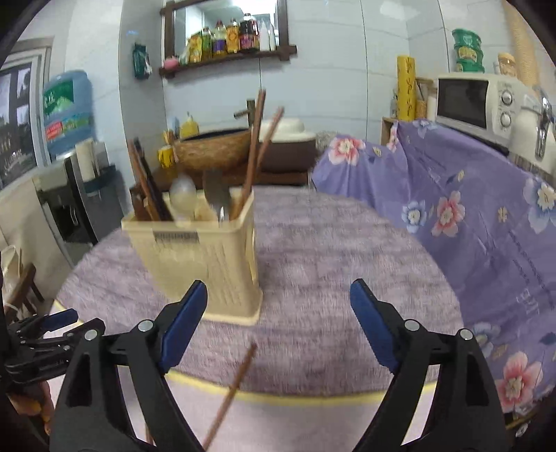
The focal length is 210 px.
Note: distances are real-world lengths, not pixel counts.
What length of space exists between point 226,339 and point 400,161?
0.875 m

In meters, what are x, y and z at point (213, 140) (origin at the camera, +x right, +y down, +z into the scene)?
(-0.241, -0.313, 0.731)

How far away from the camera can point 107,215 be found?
31.61 inches

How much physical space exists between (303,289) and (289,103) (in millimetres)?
1037

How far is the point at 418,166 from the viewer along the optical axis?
72.3 cm

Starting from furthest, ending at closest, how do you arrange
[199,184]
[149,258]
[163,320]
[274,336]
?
[199,184]
[274,336]
[149,258]
[163,320]

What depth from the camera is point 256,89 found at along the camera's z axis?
0.979m

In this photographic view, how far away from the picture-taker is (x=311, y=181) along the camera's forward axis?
0.759 metres

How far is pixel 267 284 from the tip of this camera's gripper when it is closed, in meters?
0.191

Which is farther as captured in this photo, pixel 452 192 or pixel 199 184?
pixel 199 184

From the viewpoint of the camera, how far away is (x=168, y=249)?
0.193 meters

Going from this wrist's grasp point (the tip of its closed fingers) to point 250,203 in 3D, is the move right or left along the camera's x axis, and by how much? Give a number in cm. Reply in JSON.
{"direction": "left", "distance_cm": 2.9}

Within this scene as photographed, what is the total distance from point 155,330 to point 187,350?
20.2cm

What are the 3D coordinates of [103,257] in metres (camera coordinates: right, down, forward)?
(-0.409, 0.078, 0.370)

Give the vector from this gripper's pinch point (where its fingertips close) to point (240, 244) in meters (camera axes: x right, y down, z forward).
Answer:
(-0.035, -0.018, 0.059)

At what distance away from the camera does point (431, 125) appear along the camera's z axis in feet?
2.030

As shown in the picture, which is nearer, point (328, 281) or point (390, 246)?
point (328, 281)

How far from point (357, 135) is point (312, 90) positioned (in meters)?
0.364

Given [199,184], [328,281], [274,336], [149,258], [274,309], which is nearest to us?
[149,258]

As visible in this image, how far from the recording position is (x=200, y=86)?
95.8cm

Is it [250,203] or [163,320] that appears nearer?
[163,320]

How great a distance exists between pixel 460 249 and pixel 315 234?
18.10 inches

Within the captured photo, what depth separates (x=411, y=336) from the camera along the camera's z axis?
0.060m

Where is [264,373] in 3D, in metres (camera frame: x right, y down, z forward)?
(-0.015, 0.165, 0.194)

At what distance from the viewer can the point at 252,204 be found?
8.42 inches

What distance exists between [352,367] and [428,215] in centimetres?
67.5

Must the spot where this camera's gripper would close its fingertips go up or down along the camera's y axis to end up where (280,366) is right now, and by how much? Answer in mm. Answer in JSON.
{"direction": "down", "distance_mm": 123}
